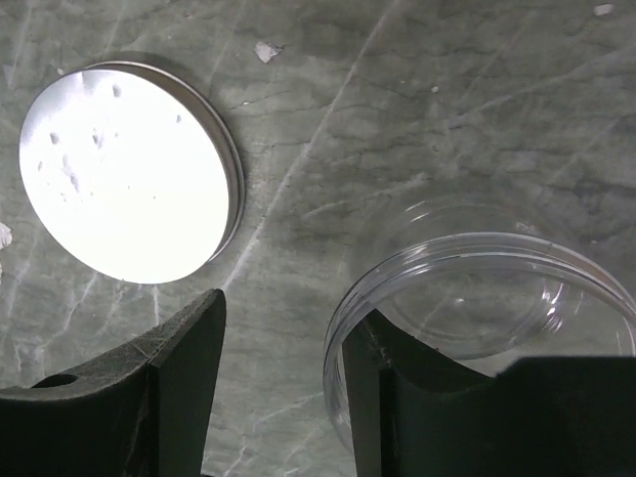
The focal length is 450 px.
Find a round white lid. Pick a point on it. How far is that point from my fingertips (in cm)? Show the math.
Where the fingertips would meet: pixel (282, 299), depth ≈ 14.9 cm
Round white lid: pixel (121, 163), depth ≈ 15.8 cm
Ahead = object depth - fingertip depth = 15.8 - 14.9 = 0.9 cm
Right of the fingertips ≈ -5.8 cm
Down from the fingertips ≈ -4.7 cm
Straight-line distance = √(ahead² + right² + down²) = √(0.9² + (-5.8)² + (-4.7)²) = 7.5 cm
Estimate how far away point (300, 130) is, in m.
0.153
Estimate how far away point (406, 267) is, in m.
0.160
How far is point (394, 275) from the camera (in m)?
0.160
